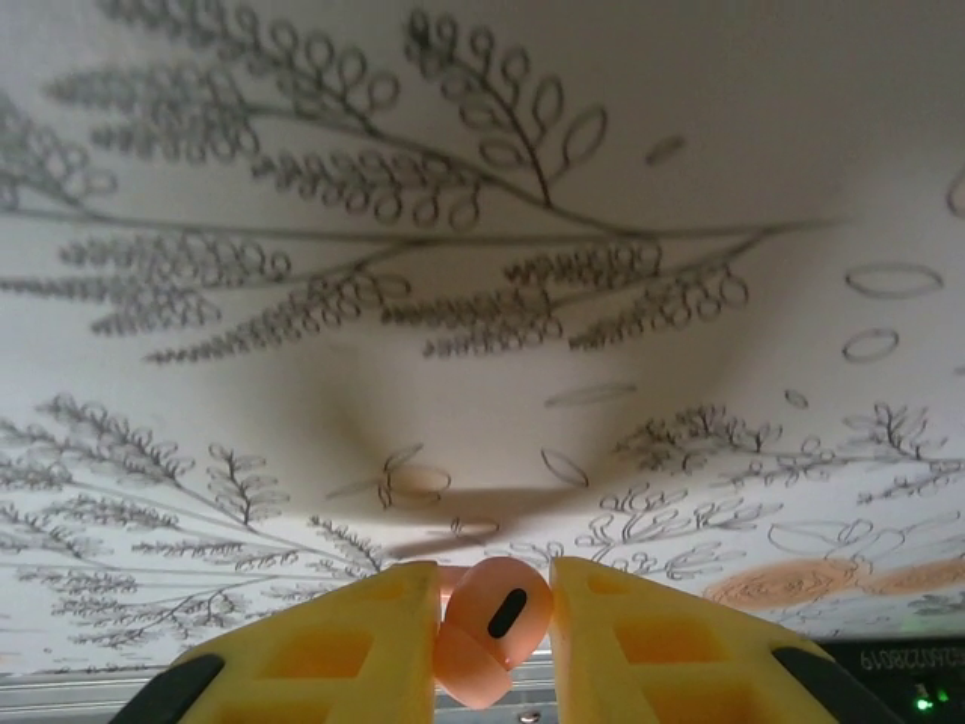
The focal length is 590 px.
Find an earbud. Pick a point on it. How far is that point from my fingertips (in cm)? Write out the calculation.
Where the fingertips would meet: pixel (494, 585), depth ≈ 9.3 cm
Earbud: pixel (501, 602), depth ≈ 8.2 cm
Ahead = object depth − fingertip depth = 8.2 − 9.3 = -1.1 cm
Right of the fingertips ≈ 0.1 cm
Down from the fingertips ≈ -0.2 cm
Straight-line distance = √(ahead² + right² + down²) = √((-1.1)² + 0.1² + (-0.2)²) = 1.1 cm
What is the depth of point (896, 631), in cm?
19.9
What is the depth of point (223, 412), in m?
0.069
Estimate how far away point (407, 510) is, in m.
0.093
